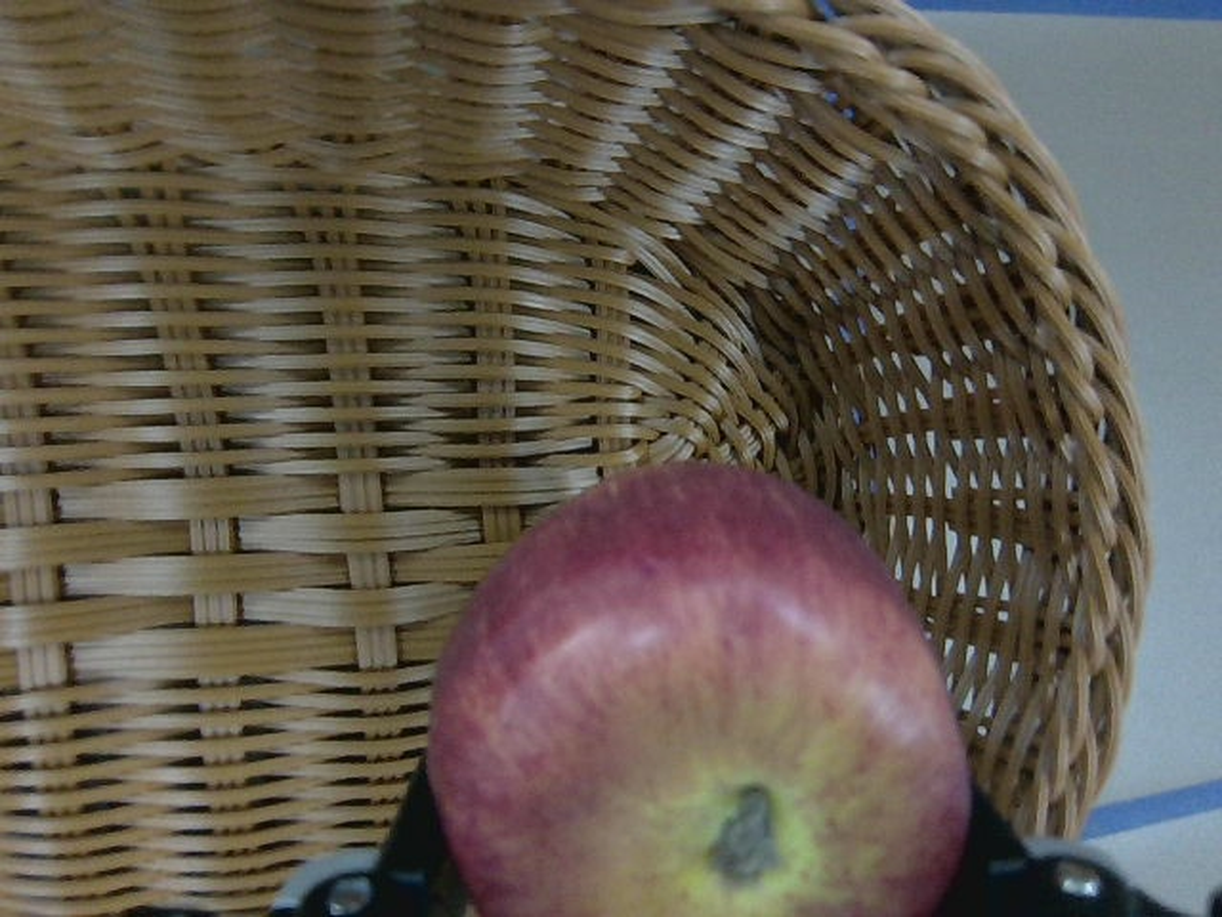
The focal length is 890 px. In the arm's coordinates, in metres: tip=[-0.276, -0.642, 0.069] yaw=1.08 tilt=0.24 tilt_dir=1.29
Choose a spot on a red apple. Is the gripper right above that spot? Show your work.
Red apple: pixel (695, 707)
Going straight down, the gripper lands at: (607, 681)
Error right in the picture ≈ -0.015 m (measured parallel to the ground, though from here the point appears right of the landing spot)
Error up in the picture ≈ 0.032 m (measured parallel to the ground, though from here the point appears below the landing spot)
Picture right, in the arm's axes = (cos(yaw), sin(yaw)) = (cos(1.08), sin(1.08)) = (0.471, 0.882)
Picture up, in the arm's axes = (-sin(yaw), cos(yaw)) = (-0.882, 0.471)
Move = error right * picture right + error up * picture up = -0.015 * (0.471, 0.882) + 0.032 * (-0.882, 0.471) = (-0.035, 0.002) m
New position = tip + move = (-0.276, -0.642) + (-0.035, 0.002) = (-0.311, -0.640) m
Length of the move = sqrt((-0.035)^2 + 0.002^2) = 0.035 m
Lined up (within 0.02 m)? 0.035 >= 0.02, so no
